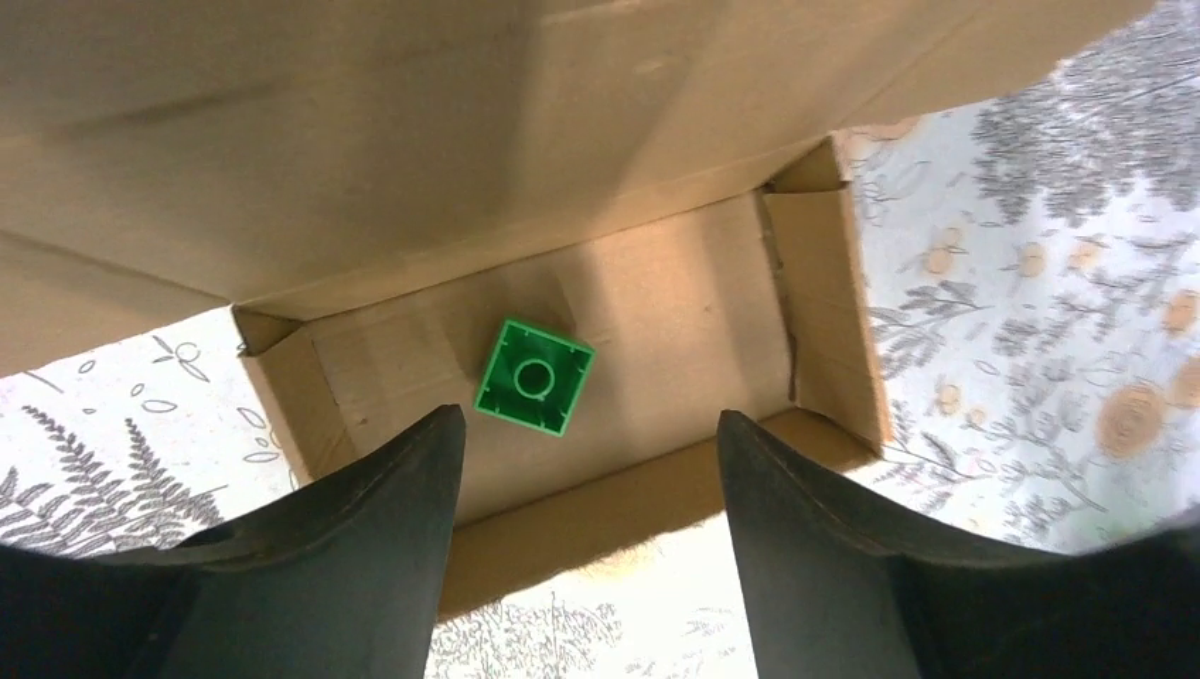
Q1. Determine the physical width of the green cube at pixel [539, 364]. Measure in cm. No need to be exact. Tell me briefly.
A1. 3 cm wide.

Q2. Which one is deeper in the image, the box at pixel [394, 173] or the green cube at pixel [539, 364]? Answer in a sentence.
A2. The more distant is the green cube.

